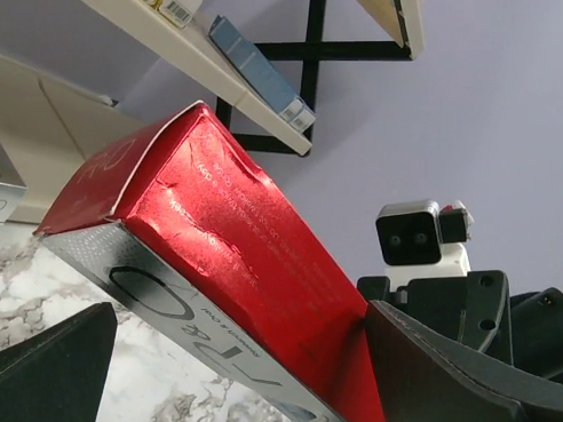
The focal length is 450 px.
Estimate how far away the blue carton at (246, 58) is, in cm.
61.2
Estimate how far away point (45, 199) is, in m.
0.437
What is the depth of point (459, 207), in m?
0.308
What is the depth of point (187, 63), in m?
0.376
